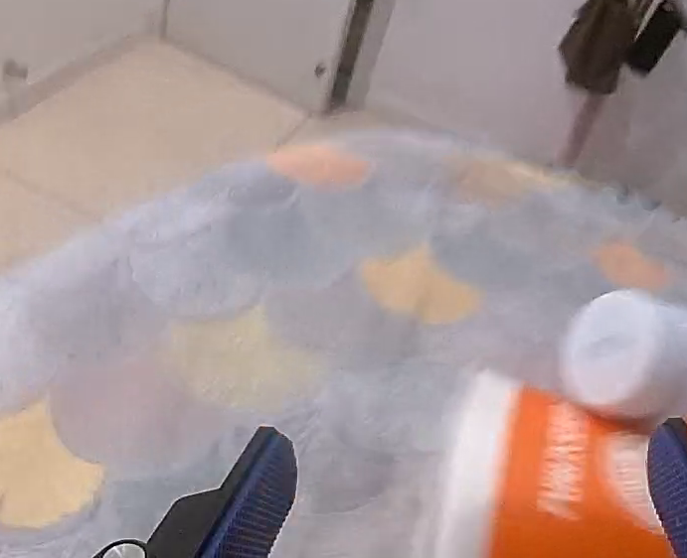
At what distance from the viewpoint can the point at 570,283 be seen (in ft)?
1.027

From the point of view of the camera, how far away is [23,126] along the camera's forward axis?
156.4 centimetres

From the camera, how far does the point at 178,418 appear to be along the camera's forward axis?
0.210 m

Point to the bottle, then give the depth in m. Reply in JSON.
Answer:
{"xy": [633, 356], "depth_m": 0.167}

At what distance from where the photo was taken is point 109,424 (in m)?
0.202

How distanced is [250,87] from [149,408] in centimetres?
188.3

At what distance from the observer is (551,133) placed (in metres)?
1.698

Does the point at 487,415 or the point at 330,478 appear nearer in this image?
the point at 487,415

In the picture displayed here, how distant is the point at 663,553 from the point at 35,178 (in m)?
1.604

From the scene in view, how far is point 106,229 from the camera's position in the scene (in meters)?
0.267

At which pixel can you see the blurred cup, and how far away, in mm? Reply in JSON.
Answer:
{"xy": [554, 535], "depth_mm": 149}

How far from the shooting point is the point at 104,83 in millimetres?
1797

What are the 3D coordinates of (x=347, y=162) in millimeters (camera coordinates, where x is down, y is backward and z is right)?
(-65, -338, 1)

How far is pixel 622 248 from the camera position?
0.347 metres

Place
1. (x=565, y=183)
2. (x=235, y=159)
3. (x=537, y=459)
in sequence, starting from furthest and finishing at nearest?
(x=235, y=159) > (x=565, y=183) > (x=537, y=459)

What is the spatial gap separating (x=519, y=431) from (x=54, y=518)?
5.97 inches

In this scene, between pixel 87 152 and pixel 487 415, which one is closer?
pixel 487 415

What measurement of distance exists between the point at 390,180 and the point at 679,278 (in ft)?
0.627

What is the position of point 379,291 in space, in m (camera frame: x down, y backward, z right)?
(0.006, -0.276, 0.016)
